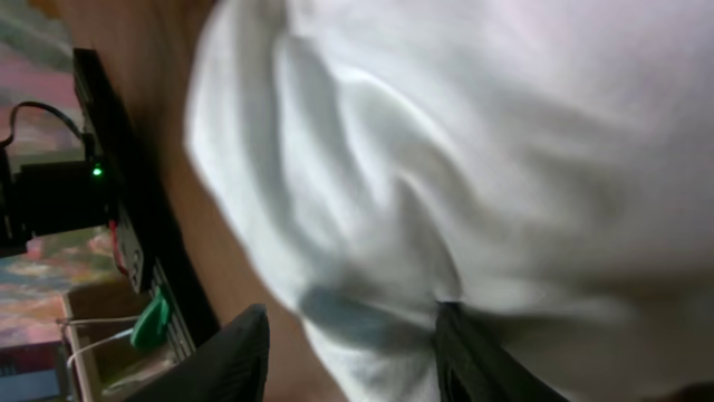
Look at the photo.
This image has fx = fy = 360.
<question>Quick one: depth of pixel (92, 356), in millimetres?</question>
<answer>About 1248 millimetres.</answer>
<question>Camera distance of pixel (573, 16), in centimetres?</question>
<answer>Its depth is about 7.8 centimetres.</answer>
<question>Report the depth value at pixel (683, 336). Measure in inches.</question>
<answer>It's 2.9 inches away.</answer>
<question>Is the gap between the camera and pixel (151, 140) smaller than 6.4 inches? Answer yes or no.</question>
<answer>No.</answer>
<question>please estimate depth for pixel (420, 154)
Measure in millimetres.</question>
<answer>I'd say 97 millimetres.</answer>
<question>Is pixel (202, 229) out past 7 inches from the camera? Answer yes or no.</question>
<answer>Yes.</answer>
